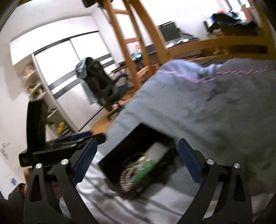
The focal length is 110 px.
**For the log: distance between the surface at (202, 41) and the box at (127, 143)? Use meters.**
approximately 0.848m

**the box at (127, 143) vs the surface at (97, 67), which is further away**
the surface at (97, 67)

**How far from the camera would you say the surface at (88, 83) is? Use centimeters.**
approximately 130.0cm

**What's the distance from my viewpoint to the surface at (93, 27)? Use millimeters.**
approximately 1957mm

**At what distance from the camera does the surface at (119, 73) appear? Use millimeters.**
approximately 2352mm

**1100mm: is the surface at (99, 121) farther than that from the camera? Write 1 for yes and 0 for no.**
1

